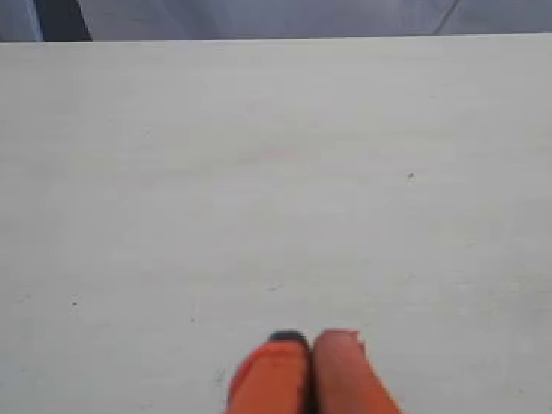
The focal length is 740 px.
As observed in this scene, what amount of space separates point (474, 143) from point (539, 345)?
0.20 metres

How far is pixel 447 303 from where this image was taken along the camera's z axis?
0.38 metres

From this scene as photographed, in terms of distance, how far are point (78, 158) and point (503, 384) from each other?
330 mm

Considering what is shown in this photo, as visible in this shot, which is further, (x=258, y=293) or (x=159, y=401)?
(x=258, y=293)

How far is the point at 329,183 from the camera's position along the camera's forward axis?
486 millimetres

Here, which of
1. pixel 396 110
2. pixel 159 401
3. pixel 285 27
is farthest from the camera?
pixel 285 27

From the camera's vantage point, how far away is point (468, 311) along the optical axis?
379mm

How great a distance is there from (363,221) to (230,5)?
46.7cm

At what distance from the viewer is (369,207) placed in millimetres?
459

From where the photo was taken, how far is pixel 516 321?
1.217 ft

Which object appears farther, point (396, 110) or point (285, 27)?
point (285, 27)

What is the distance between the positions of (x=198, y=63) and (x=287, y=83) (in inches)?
3.60

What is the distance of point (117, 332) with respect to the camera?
38.2 cm

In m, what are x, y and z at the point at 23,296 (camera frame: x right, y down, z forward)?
(-0.136, 0.048, 0.409)

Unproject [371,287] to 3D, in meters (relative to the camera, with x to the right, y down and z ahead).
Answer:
(0.052, 0.043, 0.398)

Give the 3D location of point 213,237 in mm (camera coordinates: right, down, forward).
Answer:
(-37, 18, 443)

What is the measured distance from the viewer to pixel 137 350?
0.37 m

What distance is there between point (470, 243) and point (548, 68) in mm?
270

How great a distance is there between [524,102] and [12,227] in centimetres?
38.3

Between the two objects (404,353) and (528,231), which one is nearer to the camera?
(404,353)

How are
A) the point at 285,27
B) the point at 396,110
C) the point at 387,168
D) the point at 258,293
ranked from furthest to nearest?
the point at 285,27 → the point at 396,110 → the point at 387,168 → the point at 258,293

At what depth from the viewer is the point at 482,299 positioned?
1.265 feet

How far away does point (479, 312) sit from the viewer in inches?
14.86
